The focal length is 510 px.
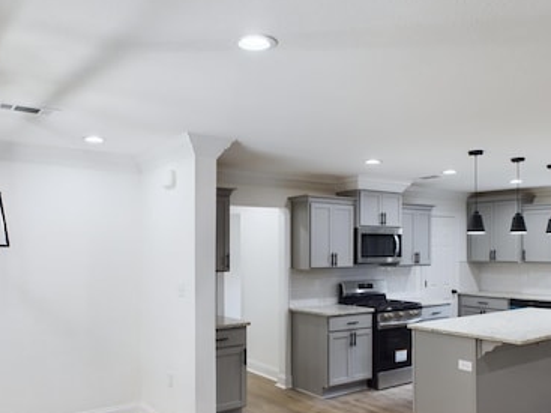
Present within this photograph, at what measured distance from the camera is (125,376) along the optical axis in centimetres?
459

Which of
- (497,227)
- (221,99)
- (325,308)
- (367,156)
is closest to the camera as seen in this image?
(221,99)

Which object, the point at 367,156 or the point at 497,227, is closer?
the point at 367,156

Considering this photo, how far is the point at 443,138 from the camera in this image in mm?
4071

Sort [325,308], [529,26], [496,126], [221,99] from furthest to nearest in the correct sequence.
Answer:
[325,308] → [496,126] → [221,99] → [529,26]

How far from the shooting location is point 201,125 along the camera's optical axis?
3552mm

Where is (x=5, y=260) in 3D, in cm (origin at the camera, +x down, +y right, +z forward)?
(45, -221, 418)

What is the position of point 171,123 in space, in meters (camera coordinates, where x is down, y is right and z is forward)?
(-0.55, -0.70, 3.54)

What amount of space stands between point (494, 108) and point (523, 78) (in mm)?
550

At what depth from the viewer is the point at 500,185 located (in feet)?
22.5

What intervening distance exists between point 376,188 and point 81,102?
392cm

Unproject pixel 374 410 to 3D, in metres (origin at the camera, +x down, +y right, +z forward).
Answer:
(1.99, 0.96, 4.83)

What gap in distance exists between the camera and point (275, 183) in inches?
228

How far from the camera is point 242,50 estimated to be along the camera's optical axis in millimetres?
2296

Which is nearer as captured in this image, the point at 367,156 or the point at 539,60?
the point at 539,60

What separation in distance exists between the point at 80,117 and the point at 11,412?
8.23 ft

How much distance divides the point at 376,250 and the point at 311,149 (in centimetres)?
227

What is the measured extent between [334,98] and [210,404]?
2.42 metres

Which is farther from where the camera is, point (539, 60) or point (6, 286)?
point (6, 286)

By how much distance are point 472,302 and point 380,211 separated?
2325 millimetres

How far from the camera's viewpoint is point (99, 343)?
4.50 metres

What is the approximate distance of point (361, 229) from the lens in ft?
19.8

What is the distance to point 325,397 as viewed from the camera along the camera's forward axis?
17.2ft
